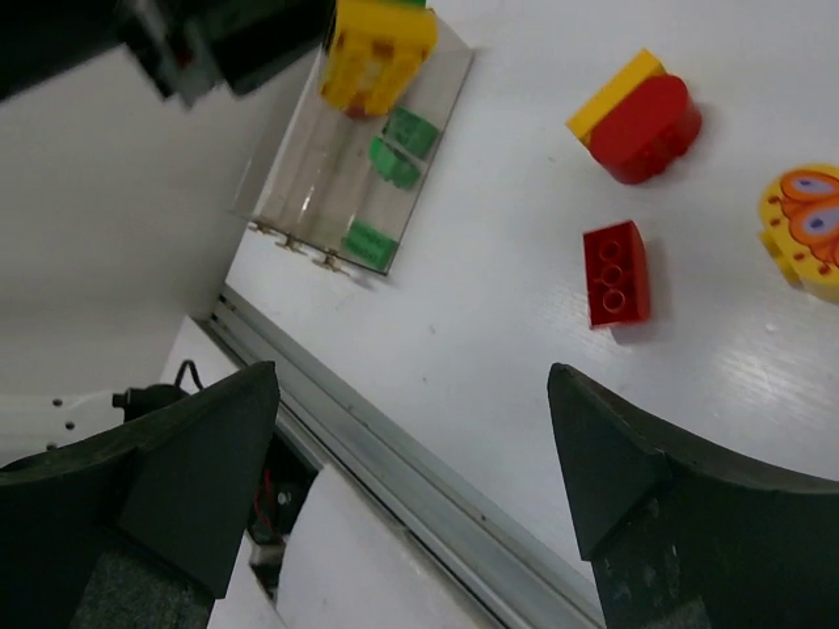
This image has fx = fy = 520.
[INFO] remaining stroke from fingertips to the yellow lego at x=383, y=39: 10 cm
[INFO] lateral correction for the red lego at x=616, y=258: right: 12 cm
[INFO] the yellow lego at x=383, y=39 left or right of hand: left
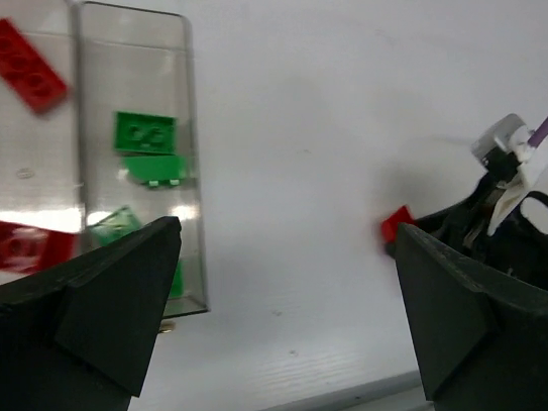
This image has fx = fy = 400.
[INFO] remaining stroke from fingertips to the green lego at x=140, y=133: 15 cm
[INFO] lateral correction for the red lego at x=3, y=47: left: 21 cm
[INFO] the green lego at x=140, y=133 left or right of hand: left
